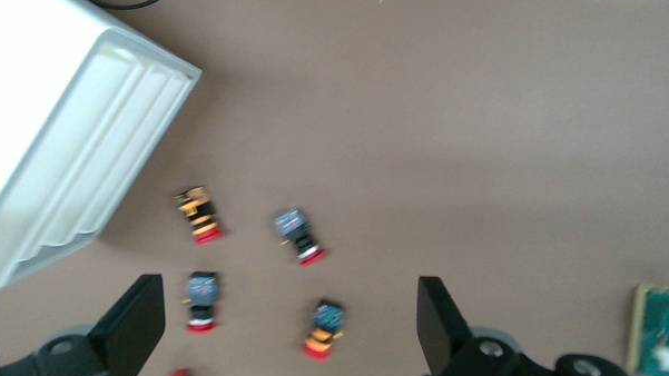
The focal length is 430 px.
Q: Which is more near to the fingers, the red-capped buttons or the rack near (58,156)? Answer in JSON.
A: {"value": "rack"}
